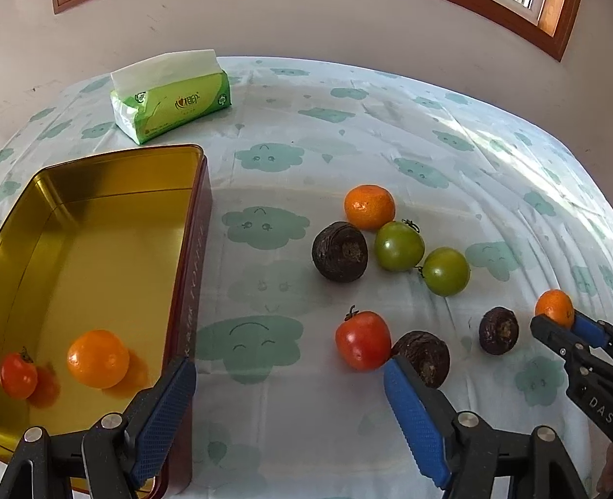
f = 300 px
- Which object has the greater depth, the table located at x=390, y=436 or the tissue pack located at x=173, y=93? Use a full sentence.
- As for the table located at x=390, y=436 and the tissue pack located at x=173, y=93, the farther away is the tissue pack.
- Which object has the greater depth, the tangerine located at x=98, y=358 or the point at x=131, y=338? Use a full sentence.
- As for the tangerine located at x=98, y=358 and the point at x=131, y=338, the farther away is the point at x=131, y=338.
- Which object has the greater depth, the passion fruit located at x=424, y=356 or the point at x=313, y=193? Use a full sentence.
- As for the passion fruit located at x=424, y=356 and the point at x=313, y=193, the farther away is the point at x=313, y=193.
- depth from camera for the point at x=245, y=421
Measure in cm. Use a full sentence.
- From the lens, the point at x=245, y=421 is about 15 centimeters away.
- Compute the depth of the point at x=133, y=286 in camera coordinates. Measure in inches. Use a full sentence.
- The camera sees the point at x=133, y=286 at a depth of 7 inches.
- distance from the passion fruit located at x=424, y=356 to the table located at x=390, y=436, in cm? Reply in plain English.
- Straight-line distance, the passion fruit located at x=424, y=356 to the table located at x=390, y=436: 5 centimeters.
